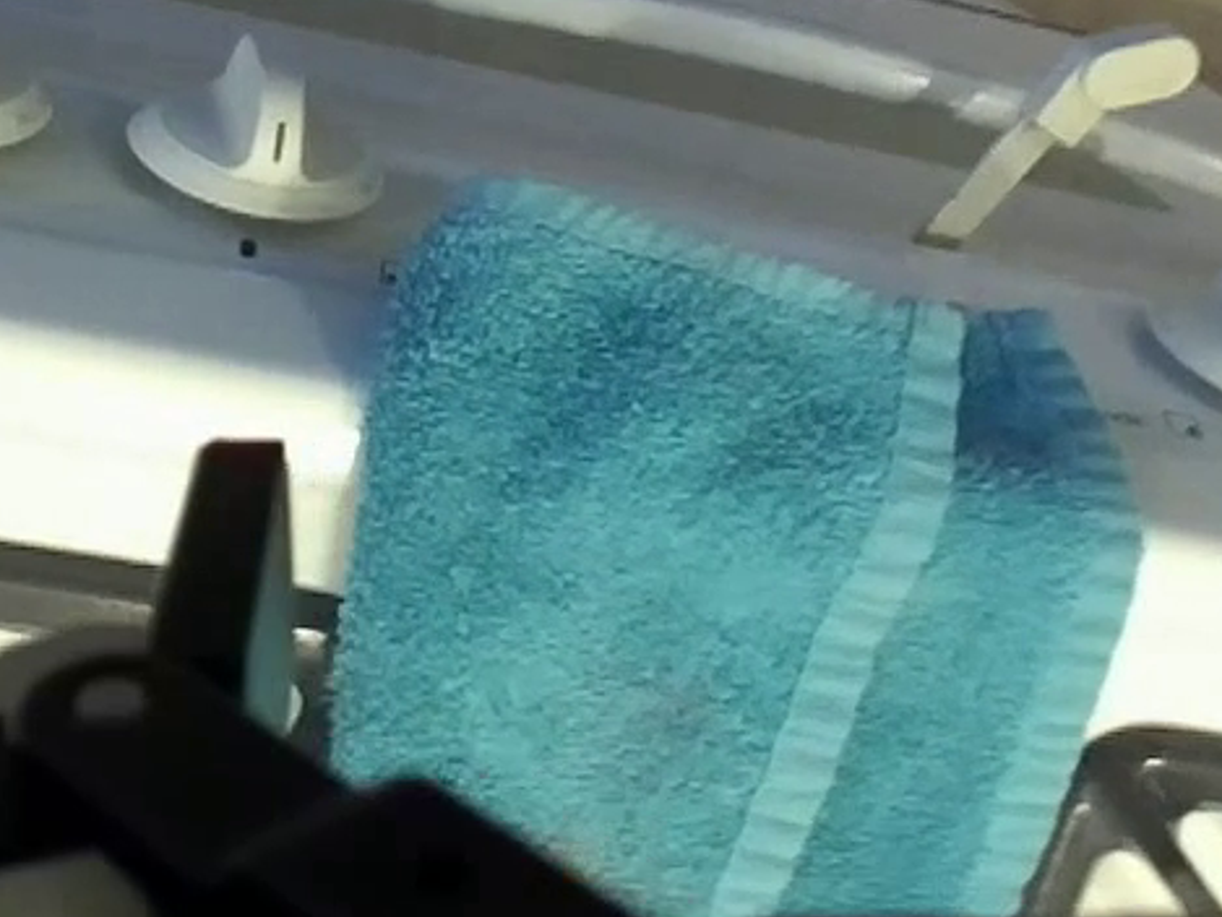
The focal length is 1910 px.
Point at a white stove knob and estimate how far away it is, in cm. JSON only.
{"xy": [246, 149], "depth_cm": 41.5}
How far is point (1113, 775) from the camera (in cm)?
42.1
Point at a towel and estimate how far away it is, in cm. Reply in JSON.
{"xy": [743, 501], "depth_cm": 37.8}
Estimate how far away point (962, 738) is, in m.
0.404
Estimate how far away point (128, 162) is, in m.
0.433
